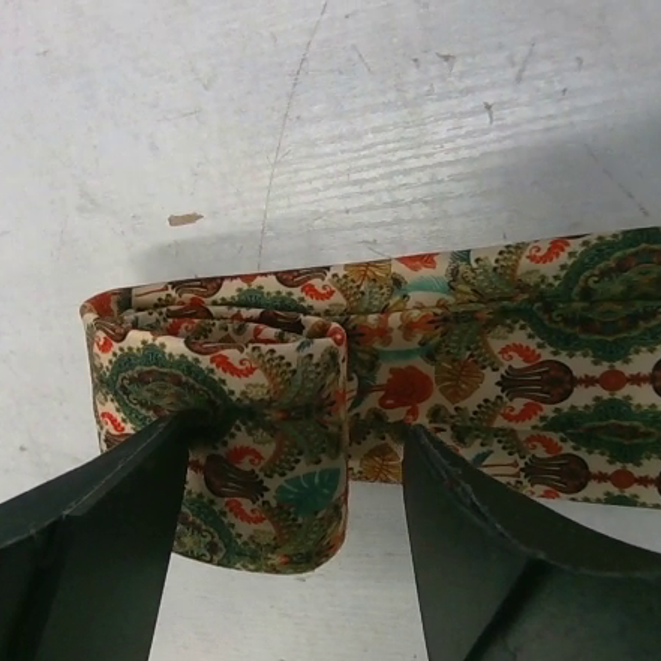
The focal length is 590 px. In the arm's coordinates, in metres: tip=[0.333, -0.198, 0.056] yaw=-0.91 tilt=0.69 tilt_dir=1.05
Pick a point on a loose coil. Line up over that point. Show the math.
Loose coil: pixel (263, 451)
Spot straight below the gripper: (291, 434)
Gap right in the picture ≈ -0.002 m
Gap up in the picture ≈ 0.001 m
Picture right, in the arm's axes = (cos(yaw), sin(yaw)) = (cos(-0.91), sin(-0.91)) = (0.614, -0.790)
Picture up, in the arm's axes = (-sin(yaw), cos(yaw)) = (0.790, 0.614)
Move = gap right × picture right + gap up × picture up = -0.002 × (0.614, -0.790) + 0.001 × (0.790, 0.614) = (0.000, 0.002) m
Target = tip + move = (0.333, -0.198) + (0.000, 0.002) = (0.333, -0.196) m
Distance to move = √(0.000² + 0.002²) = 0.002 m
Lined up already (within 0.02 m)? 0.002 < 0.02, so yes
